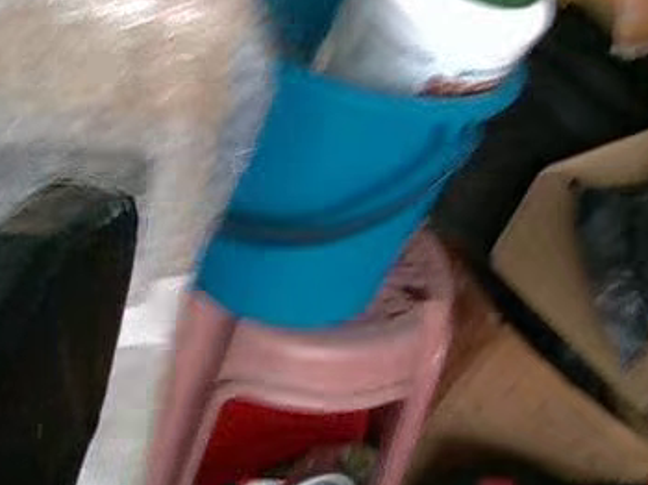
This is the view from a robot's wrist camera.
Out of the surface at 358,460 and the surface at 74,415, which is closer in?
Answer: The surface at 74,415 is closer.
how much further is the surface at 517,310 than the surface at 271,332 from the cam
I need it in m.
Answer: Approximately 0.200 m.
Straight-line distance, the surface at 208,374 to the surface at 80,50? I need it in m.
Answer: Roughly 0.514 m.
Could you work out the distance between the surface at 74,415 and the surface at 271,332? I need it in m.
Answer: approx 0.594 m
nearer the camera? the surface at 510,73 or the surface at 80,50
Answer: Looks like the surface at 80,50.
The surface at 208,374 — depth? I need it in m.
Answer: Approximately 0.703 m.
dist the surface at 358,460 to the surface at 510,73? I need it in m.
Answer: 0.540 m or so.
